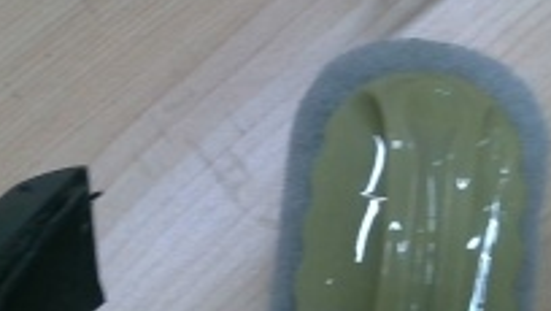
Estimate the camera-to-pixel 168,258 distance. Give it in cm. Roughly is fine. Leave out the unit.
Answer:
21
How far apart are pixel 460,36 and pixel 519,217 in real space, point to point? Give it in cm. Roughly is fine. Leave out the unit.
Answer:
7
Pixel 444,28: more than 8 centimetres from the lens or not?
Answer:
Yep.
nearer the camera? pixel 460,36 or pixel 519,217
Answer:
pixel 519,217
